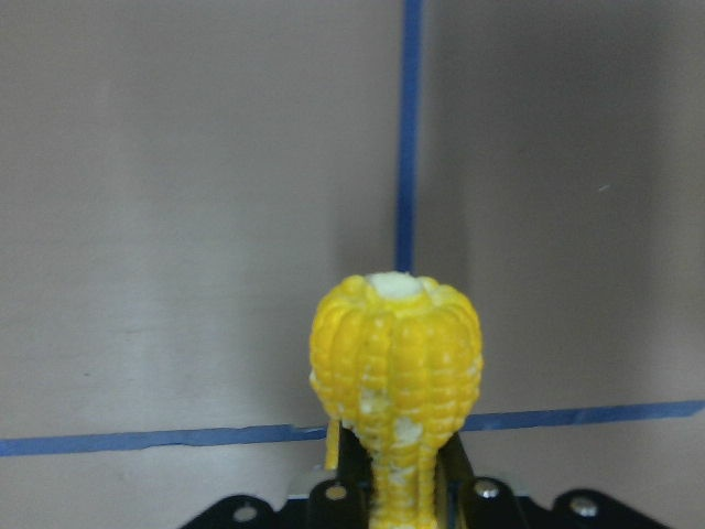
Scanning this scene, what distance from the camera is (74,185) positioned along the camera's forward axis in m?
0.276

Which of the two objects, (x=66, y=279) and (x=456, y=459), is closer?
(x=456, y=459)

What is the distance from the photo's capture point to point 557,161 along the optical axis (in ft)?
0.964

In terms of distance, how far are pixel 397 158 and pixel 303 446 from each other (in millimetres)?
179

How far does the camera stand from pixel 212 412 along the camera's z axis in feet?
0.993

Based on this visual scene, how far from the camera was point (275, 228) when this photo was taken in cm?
28.9

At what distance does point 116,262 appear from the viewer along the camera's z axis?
0.932 ft

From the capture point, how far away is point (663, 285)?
0.307m

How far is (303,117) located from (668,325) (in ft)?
0.818

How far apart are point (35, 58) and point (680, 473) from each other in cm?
45.2

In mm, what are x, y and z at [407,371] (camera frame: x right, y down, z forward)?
(13, 32, 152)

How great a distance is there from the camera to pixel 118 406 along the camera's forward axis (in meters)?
0.297

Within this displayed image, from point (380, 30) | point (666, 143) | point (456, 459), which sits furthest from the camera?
point (666, 143)

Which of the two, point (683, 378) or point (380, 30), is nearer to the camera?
point (380, 30)

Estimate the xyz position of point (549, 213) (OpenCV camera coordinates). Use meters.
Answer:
(0.109, -0.029, 0.298)

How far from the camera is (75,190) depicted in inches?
10.86

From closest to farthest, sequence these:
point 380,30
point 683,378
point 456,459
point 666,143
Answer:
point 456,459 → point 380,30 → point 666,143 → point 683,378

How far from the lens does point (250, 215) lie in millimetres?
286

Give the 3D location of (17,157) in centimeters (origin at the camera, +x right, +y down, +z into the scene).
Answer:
(-18.2, -5.6, 27.1)

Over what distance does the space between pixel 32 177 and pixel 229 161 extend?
10.4 cm

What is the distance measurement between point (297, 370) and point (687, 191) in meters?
0.250

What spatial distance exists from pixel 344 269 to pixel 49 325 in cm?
16.7
